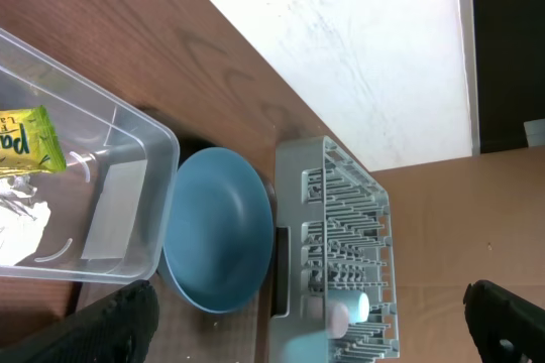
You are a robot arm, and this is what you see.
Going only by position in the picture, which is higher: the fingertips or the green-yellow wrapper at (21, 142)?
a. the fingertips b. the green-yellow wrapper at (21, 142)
b. the green-yellow wrapper at (21, 142)
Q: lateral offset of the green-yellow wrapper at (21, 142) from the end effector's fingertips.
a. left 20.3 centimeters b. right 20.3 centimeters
a. left 20.3 centimeters
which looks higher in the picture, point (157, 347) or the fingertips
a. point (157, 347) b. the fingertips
b. the fingertips
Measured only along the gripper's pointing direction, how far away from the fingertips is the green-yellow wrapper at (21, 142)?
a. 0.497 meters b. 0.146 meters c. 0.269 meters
b. 0.146 meters
